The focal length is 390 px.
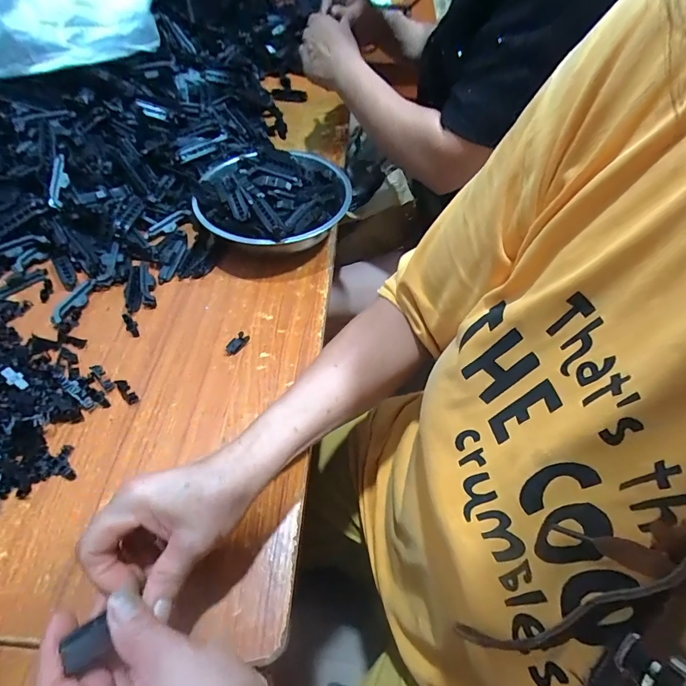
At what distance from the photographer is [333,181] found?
565mm

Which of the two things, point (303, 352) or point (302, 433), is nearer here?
point (302, 433)

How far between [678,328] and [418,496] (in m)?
0.208

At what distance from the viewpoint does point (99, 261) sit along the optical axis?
0.508 m

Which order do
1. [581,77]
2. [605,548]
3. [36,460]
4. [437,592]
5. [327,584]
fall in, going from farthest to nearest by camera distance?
[327,584] > [36,460] > [437,592] > [581,77] > [605,548]

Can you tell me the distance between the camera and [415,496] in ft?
1.034

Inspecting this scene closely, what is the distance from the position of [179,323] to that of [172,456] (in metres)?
0.167

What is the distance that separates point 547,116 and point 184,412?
37.4 centimetres

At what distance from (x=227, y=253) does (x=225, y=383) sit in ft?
0.661

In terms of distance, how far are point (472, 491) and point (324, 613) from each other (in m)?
0.735

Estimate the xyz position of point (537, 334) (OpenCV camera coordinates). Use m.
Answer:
(0.104, -0.004, 0.214)

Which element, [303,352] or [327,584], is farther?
[327,584]

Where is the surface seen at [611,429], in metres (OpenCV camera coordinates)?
(0.121, 0.040, 0.177)

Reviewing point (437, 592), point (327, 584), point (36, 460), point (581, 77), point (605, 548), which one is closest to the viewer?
point (605, 548)

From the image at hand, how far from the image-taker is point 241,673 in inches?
7.81

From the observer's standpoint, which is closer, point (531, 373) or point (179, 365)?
point (531, 373)

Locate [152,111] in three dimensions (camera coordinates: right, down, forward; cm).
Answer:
(-29.3, -35.0, 61.5)

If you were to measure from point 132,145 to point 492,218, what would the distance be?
55.9cm

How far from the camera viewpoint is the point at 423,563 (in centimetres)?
29.6

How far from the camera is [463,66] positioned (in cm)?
49.9

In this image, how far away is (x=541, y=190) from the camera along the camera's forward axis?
8.54 inches

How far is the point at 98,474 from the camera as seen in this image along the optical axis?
0.356 m

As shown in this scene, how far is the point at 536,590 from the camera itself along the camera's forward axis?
0.196m
